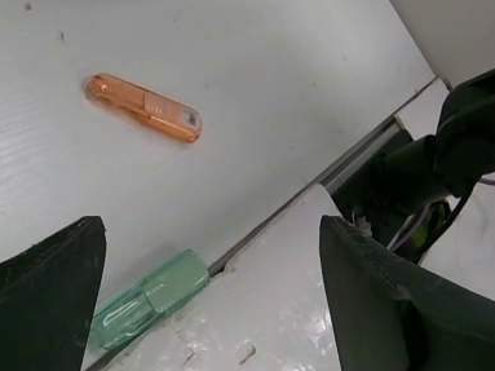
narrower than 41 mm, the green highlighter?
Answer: yep
